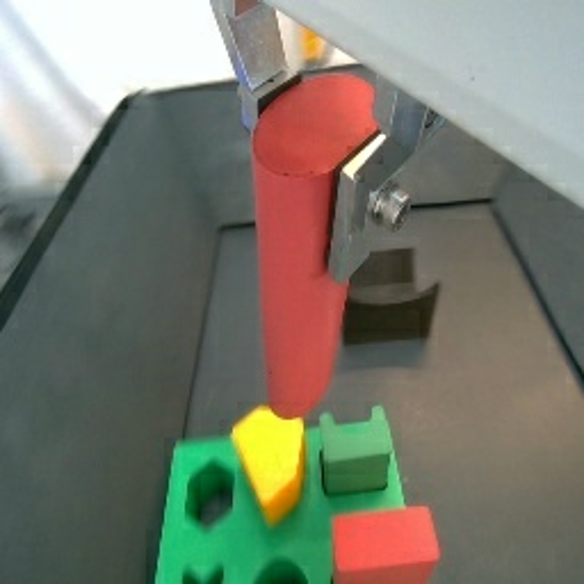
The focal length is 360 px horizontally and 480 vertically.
**I want the one farther from the camera, the spot at (505, 366) or the spot at (370, 74). Use a full sentence.**
From the camera's viewpoint, the farther of the spot at (505, 366) and the spot at (370, 74) is the spot at (370, 74).

**The spot at (35, 423) and the spot at (245, 398): which of them is farther from the lens? Use a full sentence.**
Of the spot at (35, 423) and the spot at (245, 398), the one farther from the camera is the spot at (245, 398).

**Depth of the spot at (471, 566) from the viewer? Use a full sentence.**
In camera coordinates, the spot at (471, 566) has a depth of 34 cm.

**Would you say the spot at (518, 480) or the spot at (402, 393) is farther from the camera? Use a full sentence.**
Of the spot at (518, 480) and the spot at (402, 393), the camera is farther from the spot at (402, 393).

**How much is the distance from the spot at (471, 566) to the spot at (35, 423)? Use a full sentence.**
Measured point to point, the spot at (471, 566) and the spot at (35, 423) are 43 cm apart.

**Between the spot at (402, 393) and the spot at (518, 480), how far is it? Use a full sentence.**
The direct distance between the spot at (518, 480) and the spot at (402, 393) works out to 14 cm.

